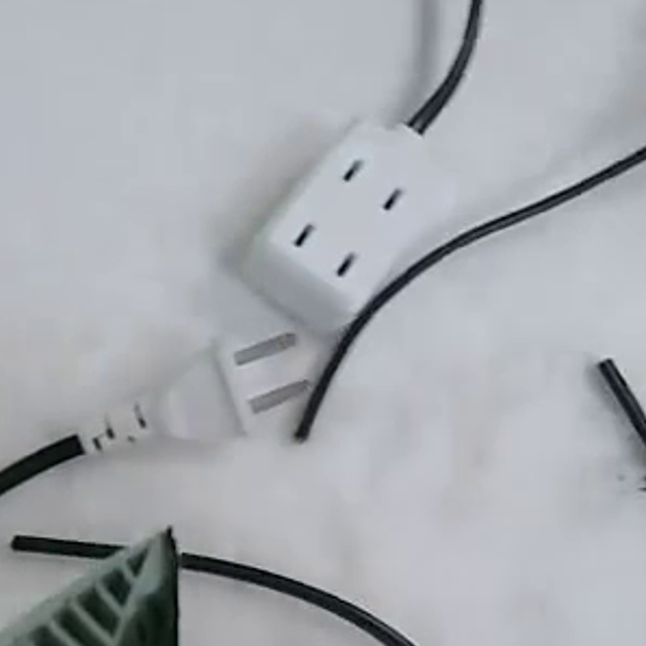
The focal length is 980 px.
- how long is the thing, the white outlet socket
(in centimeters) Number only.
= 5.7
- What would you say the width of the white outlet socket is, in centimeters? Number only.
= 3.1
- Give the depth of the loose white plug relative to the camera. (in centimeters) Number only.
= 23.2
